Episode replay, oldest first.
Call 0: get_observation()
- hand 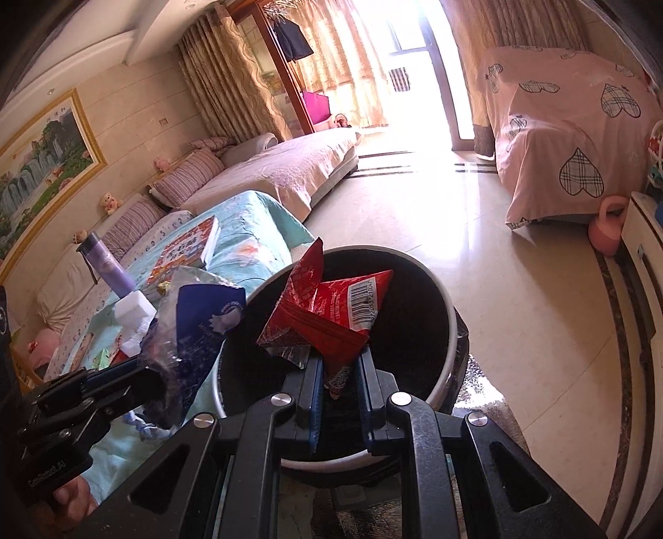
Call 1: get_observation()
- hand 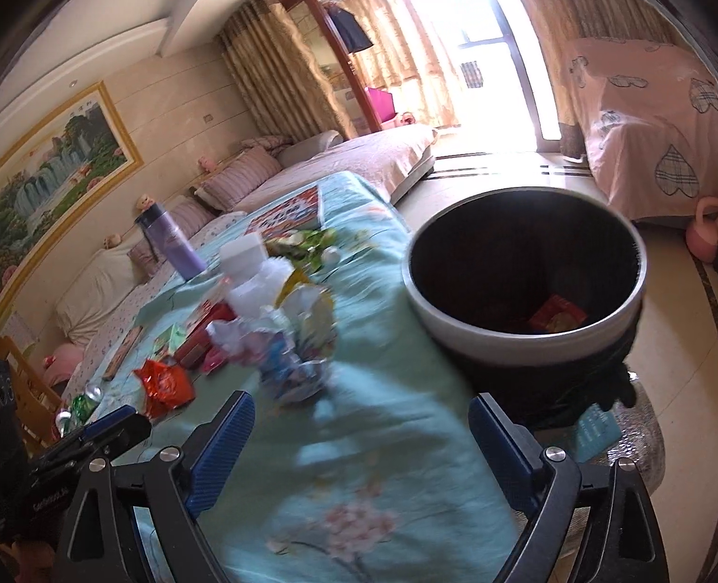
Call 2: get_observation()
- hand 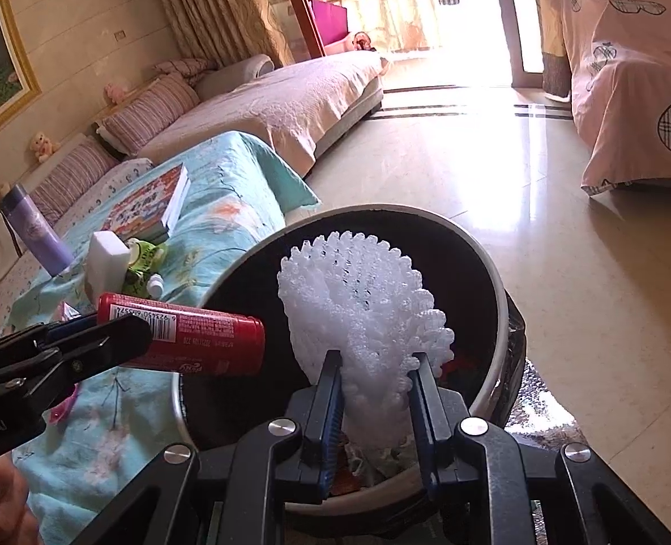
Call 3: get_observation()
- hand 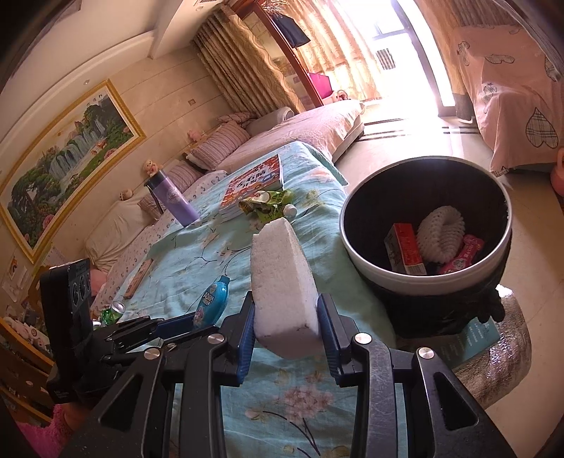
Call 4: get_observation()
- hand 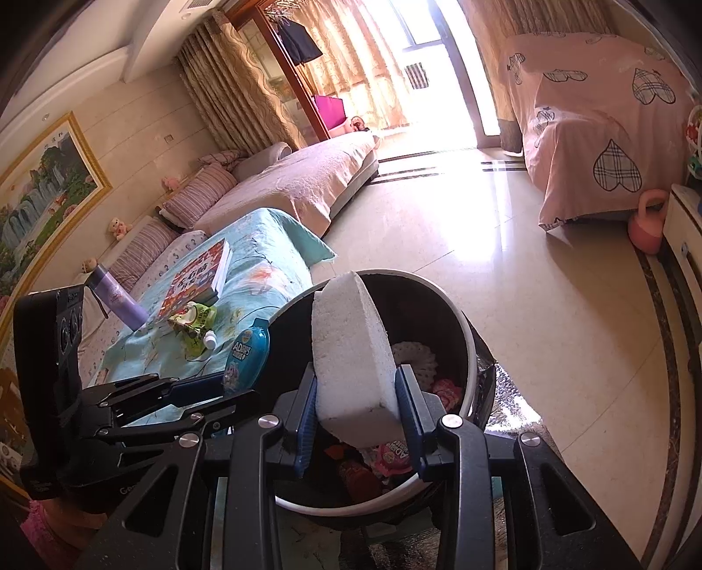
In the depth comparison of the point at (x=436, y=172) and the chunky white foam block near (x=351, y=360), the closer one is the chunky white foam block near (x=351, y=360).
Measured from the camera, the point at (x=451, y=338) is 20 cm away.
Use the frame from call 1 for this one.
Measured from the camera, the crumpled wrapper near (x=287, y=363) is 17 cm away.
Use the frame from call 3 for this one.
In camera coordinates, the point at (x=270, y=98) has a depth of 221 cm.
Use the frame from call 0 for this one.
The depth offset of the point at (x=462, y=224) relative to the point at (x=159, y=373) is 93 cm.
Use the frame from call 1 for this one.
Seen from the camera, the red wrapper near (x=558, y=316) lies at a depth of 26 cm.
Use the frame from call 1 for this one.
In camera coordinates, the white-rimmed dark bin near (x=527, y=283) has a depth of 29 cm.
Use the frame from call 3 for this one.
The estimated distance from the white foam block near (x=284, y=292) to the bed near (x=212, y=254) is 34 cm.
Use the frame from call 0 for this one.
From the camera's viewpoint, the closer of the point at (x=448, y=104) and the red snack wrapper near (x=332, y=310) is the red snack wrapper near (x=332, y=310).
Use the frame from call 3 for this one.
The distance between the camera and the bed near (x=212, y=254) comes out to 41 cm.
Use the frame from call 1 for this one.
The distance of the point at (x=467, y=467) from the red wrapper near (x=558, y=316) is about 23 cm.
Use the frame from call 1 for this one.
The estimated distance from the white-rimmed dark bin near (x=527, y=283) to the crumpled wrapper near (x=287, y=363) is 27 cm.
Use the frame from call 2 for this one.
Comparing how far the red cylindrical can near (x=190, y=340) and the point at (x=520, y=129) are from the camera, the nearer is the red cylindrical can near (x=190, y=340).
